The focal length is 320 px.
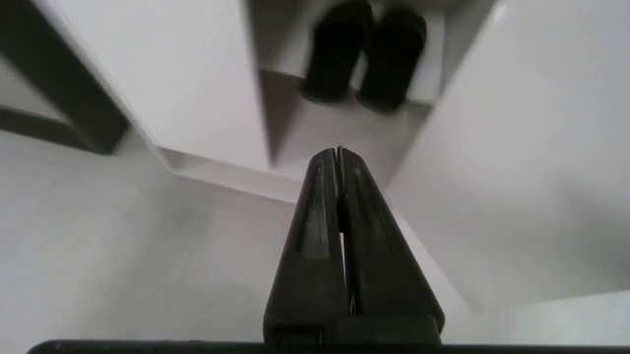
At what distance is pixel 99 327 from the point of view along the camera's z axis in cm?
72.0

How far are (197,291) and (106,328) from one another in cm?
20.8

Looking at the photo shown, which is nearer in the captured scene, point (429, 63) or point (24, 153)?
point (429, 63)

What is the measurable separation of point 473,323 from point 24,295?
103.2 centimetres

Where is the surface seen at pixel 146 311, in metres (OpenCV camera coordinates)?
(-0.379, 0.313, 0.735)

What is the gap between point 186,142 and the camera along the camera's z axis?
1.881 feet

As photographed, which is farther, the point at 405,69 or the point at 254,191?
the point at 254,191

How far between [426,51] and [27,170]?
1076 millimetres

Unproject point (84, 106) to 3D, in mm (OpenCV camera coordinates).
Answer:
(-547, -164, 773)

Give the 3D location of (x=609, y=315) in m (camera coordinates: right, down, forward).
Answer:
(0.654, 0.309, 0.703)

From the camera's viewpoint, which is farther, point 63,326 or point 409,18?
point 63,326

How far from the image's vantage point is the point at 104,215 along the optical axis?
2.765 feet

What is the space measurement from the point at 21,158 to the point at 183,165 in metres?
0.486

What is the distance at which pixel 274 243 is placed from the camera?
31.57 inches

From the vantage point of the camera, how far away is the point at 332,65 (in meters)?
0.542

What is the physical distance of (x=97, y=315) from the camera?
73.2cm

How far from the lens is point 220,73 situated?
1.350ft

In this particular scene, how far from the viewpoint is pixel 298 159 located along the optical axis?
2.413 ft

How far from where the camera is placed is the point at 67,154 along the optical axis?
0.924 meters

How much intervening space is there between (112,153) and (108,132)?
0.236ft

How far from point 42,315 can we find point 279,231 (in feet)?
1.854
